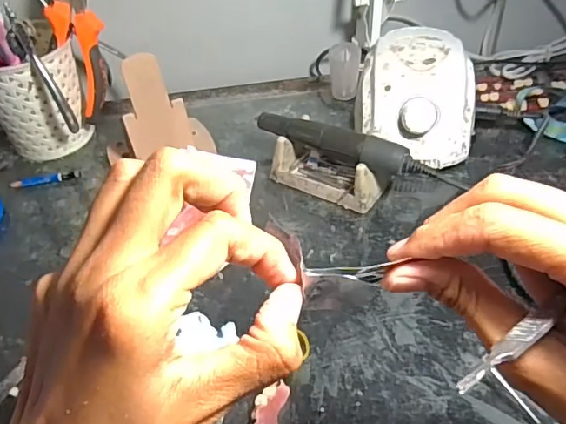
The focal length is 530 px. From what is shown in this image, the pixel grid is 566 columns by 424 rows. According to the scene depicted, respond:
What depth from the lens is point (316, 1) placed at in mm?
593

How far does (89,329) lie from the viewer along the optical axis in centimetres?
15.6

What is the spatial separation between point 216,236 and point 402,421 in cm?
21.7

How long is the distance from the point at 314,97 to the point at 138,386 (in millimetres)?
482

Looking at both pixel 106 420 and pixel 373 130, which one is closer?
pixel 106 420

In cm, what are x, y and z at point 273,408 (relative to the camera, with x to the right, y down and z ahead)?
(-0.6, 12.0, 32.6)

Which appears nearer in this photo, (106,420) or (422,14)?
(106,420)

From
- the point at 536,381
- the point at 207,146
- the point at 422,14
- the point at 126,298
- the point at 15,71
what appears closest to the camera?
the point at 126,298

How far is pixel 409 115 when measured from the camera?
457mm

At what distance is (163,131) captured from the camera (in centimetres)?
49.8

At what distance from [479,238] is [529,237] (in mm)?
15

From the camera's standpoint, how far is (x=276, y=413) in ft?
1.073

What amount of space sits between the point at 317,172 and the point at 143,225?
0.325 metres

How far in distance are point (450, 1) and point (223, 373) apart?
568mm

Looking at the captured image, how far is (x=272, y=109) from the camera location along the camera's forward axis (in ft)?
1.909

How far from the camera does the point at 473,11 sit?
2.028 feet

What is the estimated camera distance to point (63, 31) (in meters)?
0.481

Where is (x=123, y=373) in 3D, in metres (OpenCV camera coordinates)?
(-0.046, 0.046, 0.154)

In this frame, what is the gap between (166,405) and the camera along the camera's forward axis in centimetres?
16.8

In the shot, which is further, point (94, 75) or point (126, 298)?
point (94, 75)

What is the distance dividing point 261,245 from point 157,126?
1.122ft

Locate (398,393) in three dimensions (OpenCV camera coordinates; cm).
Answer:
(7.3, 11.5, 34.0)

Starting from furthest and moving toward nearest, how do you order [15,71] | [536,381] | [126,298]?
1. [15,71]
2. [536,381]
3. [126,298]
